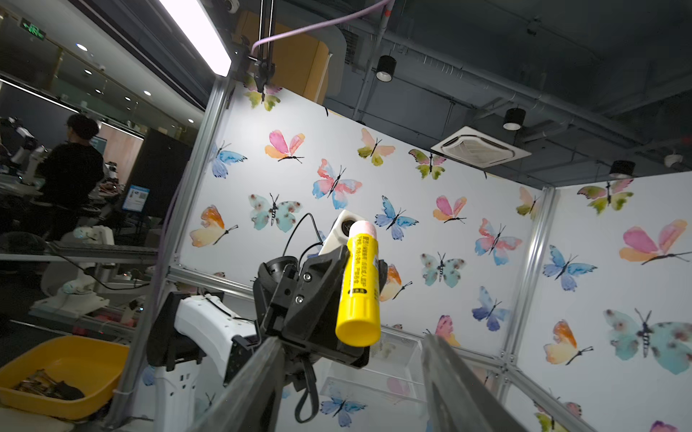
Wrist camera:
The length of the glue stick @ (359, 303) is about 9.1 centimetres.
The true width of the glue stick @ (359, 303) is 2.2 centimetres.
